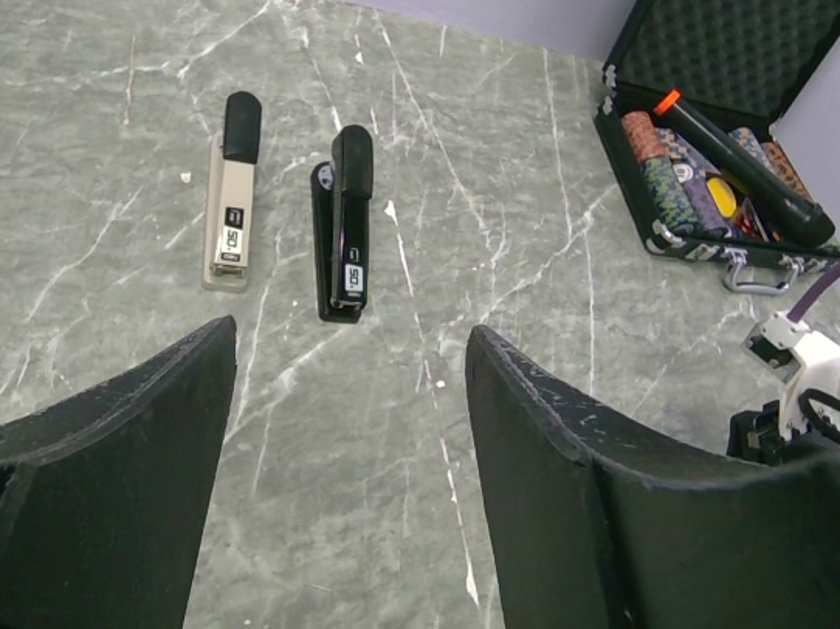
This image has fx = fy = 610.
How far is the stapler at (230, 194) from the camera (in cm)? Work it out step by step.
Real size ~ 15.3 cm
Edge pixels: (222, 291), (240, 92)
Size in pixels = sqrt((240 - 222)**2 + (291 - 92)**2) = 200 px
Depth = focal length * real size / size in pixels = 610 * 15.3 / 200 = 46.7 cm
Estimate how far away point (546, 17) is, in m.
0.749
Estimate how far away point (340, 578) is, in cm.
37.2
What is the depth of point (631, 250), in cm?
64.0
